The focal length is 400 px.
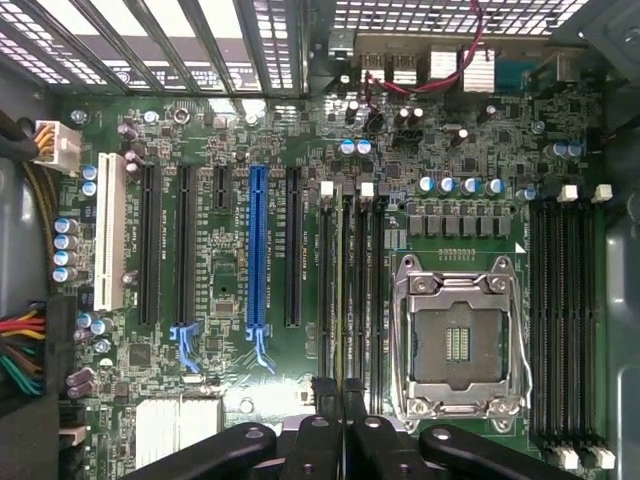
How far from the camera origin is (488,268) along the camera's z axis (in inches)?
9.10

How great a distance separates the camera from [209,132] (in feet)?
0.75

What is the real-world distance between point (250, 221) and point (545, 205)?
16.7cm

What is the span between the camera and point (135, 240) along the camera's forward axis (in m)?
0.23

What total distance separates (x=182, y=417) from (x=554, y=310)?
0.22 metres

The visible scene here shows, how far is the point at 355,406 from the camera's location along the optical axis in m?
0.12

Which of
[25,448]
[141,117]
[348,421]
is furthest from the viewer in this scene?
[141,117]

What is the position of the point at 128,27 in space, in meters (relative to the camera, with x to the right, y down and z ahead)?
(-0.080, -0.091, 0.163)

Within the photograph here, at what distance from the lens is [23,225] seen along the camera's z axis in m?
0.21

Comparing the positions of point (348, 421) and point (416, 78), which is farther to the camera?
point (416, 78)

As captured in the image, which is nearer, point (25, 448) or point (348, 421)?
point (348, 421)

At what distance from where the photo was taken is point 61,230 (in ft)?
0.71

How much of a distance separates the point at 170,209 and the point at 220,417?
12.2 cm

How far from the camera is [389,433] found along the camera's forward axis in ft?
0.31

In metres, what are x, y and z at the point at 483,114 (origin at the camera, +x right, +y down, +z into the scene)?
(0.096, -0.076, 0.228)

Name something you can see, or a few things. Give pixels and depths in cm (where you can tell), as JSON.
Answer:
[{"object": "empty CPU socket", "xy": [460, 341], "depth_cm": 22.7}, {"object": "ram", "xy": [339, 290]}]

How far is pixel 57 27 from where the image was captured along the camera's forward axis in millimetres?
163

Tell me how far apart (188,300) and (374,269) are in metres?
0.11
